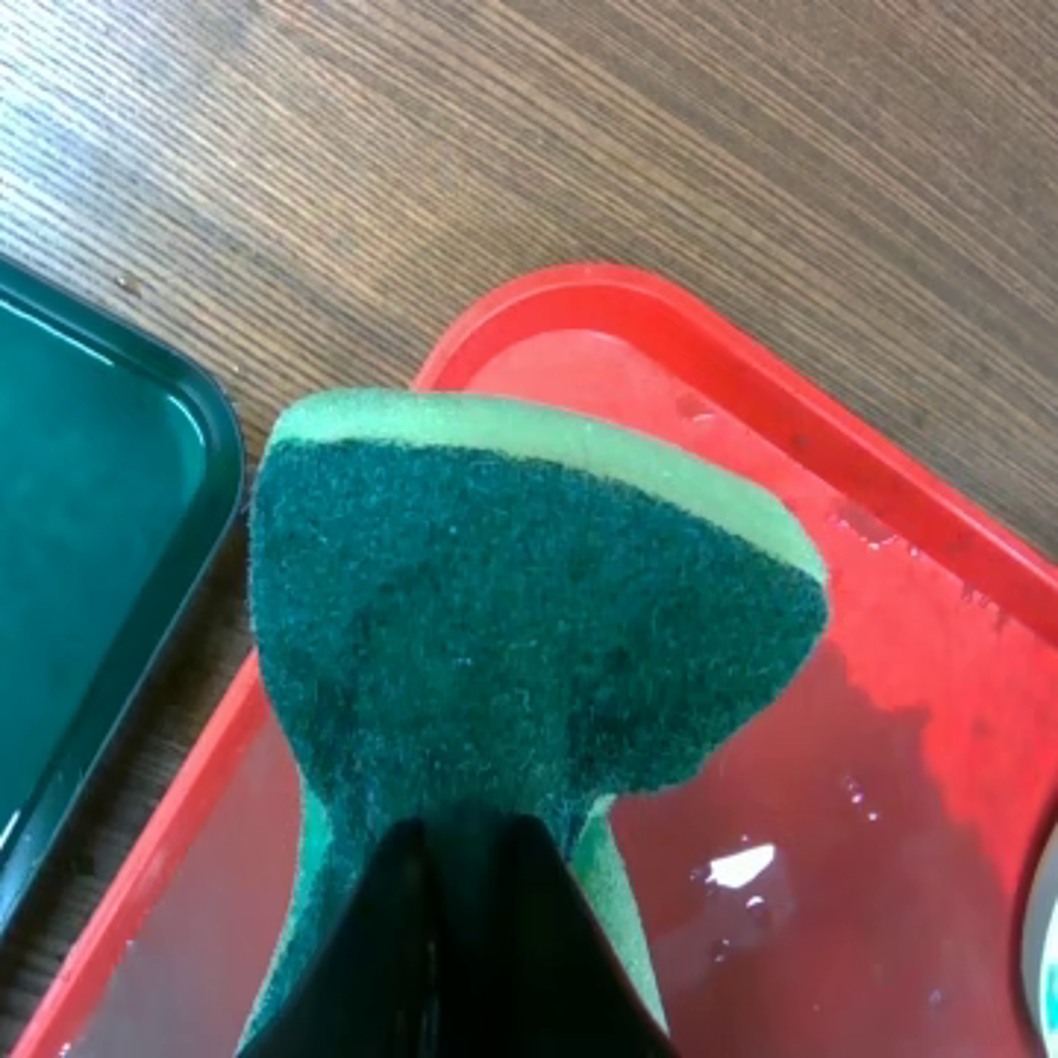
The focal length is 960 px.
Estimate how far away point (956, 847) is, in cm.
29.2
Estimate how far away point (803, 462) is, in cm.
26.2
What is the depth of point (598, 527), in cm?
8.9
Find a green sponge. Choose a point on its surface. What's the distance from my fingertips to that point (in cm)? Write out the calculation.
Where the fingertips would meet: at (463, 869), depth ≈ 9.5 cm
Green sponge: at (539, 589), depth ≈ 9.0 cm
Forward = object depth − fingertip depth = 9.0 − 9.5 = -0.5 cm
Right of the fingertips ≈ 0.7 cm
Down from the fingertips ≈ -2.8 cm
Straight-line distance = √(forward² + right² + down²) = √((-0.5)² + 0.7² + (-2.8)²) = 2.9 cm
